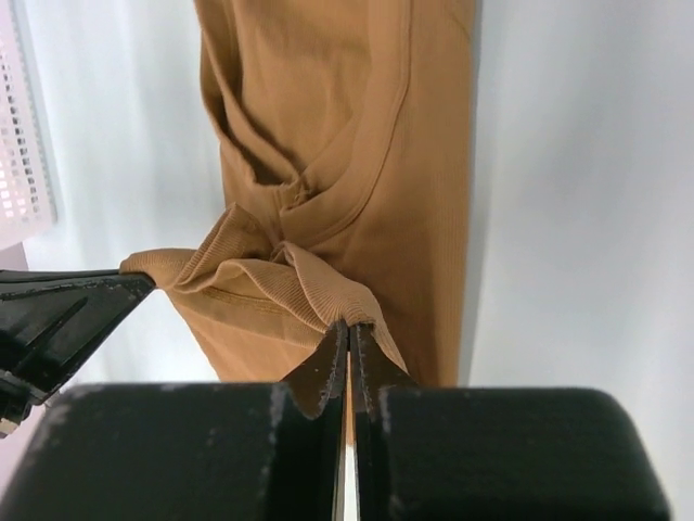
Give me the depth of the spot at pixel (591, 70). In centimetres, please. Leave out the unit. 17.6
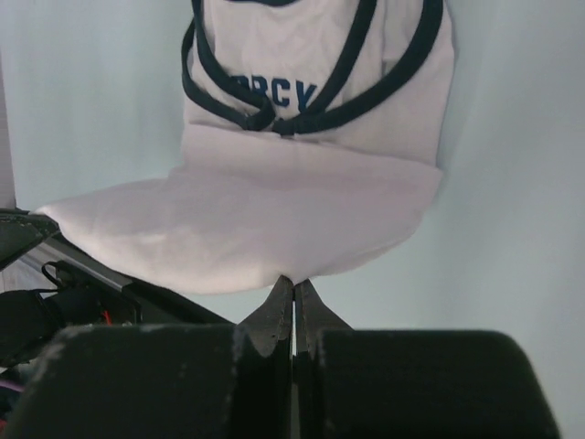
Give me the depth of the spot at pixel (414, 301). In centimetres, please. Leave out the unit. 32.4
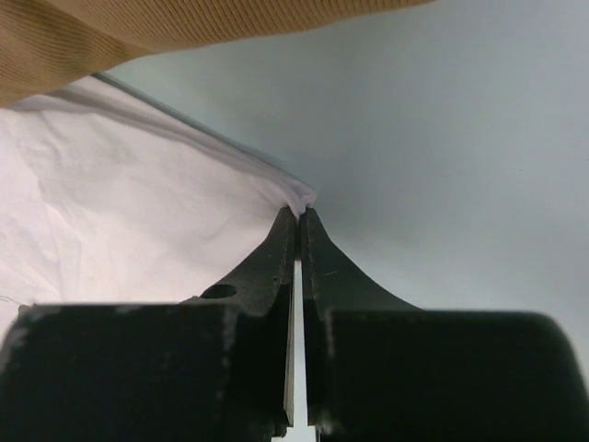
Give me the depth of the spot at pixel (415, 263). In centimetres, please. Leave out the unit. 14.3
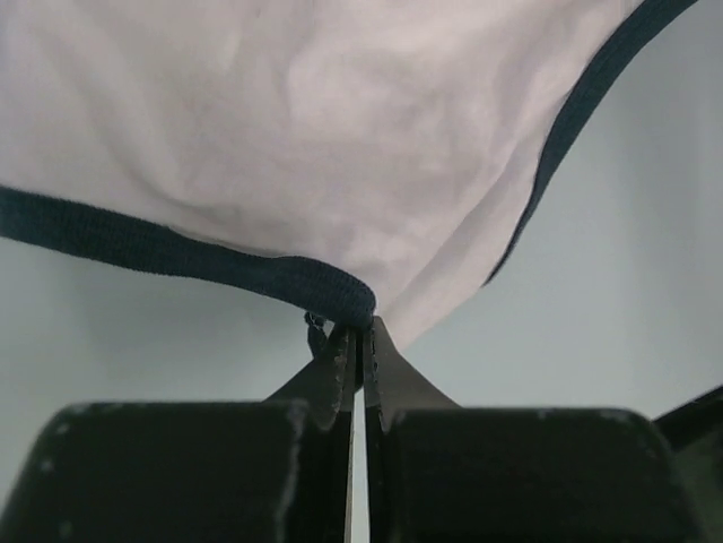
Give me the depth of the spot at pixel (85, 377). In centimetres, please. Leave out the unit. 15.8
